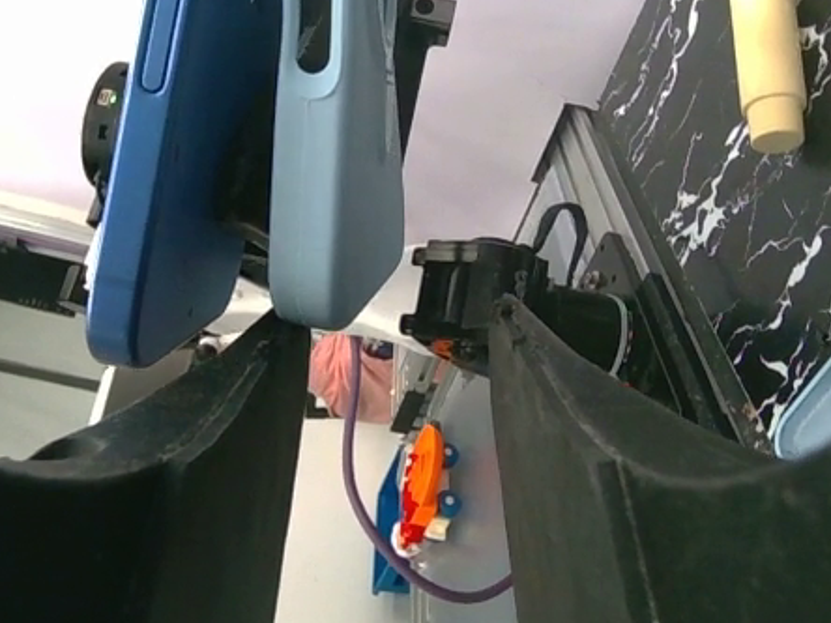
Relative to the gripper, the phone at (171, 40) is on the left.
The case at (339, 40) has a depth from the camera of 10.4 cm.
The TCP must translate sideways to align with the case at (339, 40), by 0.8 cm to the left.
